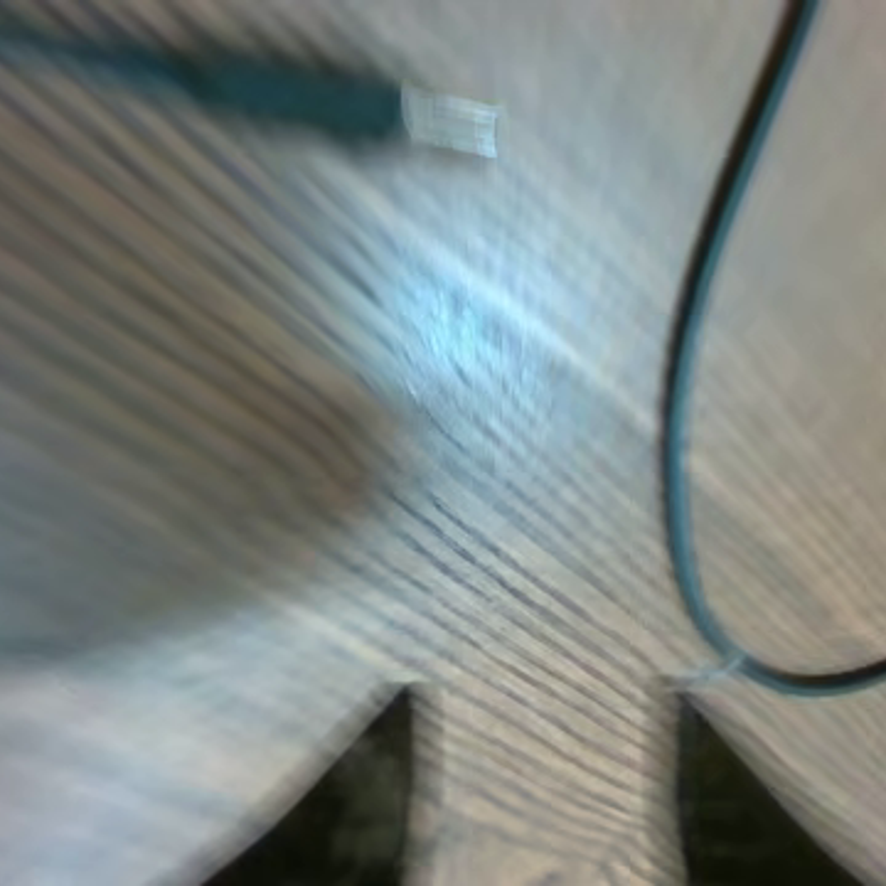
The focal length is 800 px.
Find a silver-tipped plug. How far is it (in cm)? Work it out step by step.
Location: (449, 121)
Opposite edges: (402, 111), (495, 134)
Size in the image = sqrt((495 - 402)^2 + (134 - 111)^2) = 96 px
True size ≈ 1.5 cm
Depth = focal length * true size / size in the image = 800 * 1.5 / 96 = 12.5 cm
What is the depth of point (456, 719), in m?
0.164
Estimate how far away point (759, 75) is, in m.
0.145
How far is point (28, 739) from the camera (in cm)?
13.0
